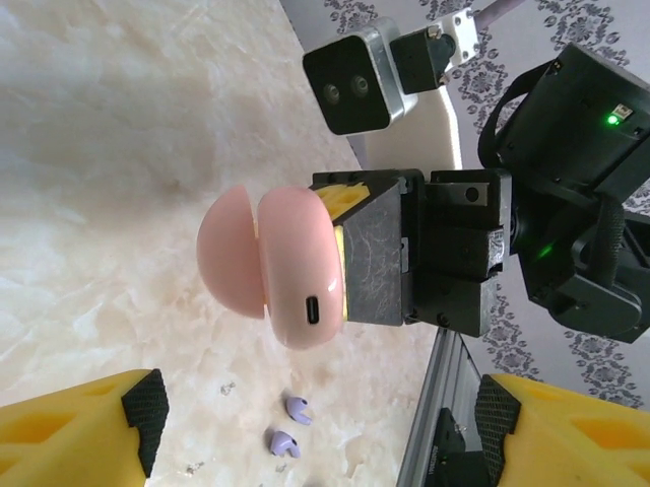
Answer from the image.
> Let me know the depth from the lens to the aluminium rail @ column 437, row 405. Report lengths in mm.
559 mm
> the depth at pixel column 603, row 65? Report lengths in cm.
17.1 cm
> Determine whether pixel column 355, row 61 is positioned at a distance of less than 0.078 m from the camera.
no
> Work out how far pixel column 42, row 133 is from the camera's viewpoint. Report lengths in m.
0.231 m
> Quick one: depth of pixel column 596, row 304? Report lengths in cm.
21.7 cm
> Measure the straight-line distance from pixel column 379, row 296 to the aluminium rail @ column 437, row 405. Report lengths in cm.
47.6 cm
